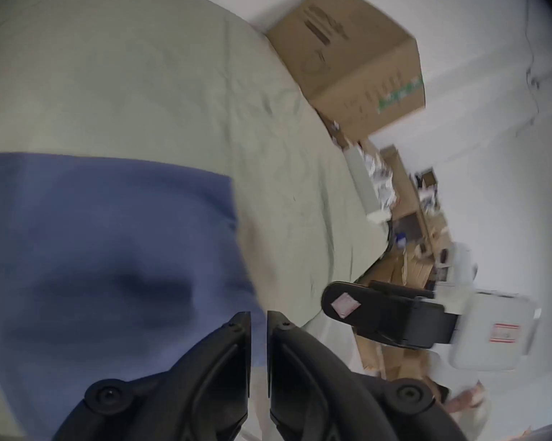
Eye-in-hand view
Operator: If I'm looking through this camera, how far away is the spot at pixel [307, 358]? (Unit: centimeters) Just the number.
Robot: 6.3
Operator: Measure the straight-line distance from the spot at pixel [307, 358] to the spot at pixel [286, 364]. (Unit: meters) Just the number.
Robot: 0.013
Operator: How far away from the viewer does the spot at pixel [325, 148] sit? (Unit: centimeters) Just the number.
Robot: 59.3
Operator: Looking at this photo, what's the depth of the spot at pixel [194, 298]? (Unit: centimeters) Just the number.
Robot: 15.3
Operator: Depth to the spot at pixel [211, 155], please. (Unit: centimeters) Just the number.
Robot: 22.9
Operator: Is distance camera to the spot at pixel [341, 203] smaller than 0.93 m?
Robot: Yes
